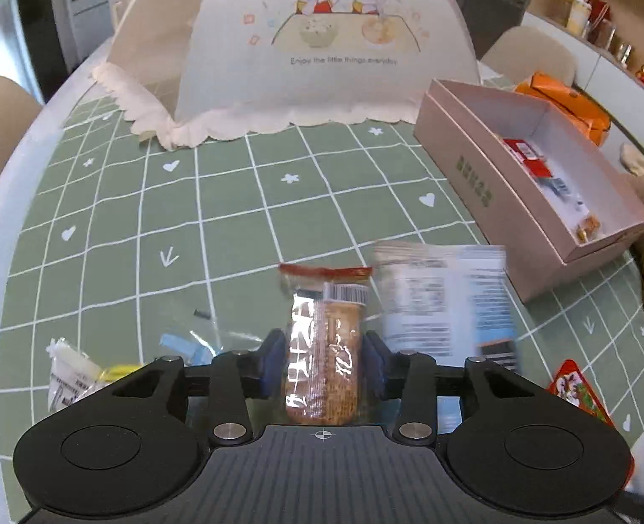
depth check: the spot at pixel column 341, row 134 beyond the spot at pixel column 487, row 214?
Yes.
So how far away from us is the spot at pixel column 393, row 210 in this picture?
The depth at the spot at pixel column 393, row 210 is 0.229m.
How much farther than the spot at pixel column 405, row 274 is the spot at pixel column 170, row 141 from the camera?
The depth gap between the spot at pixel column 405, row 274 and the farther spot at pixel column 170, row 141 is 0.077m.
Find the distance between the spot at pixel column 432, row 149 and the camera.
The camera is separated from the spot at pixel column 432, row 149 by 0.267m.
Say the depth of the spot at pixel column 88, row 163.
The depth at the spot at pixel column 88, row 163 is 0.244m.
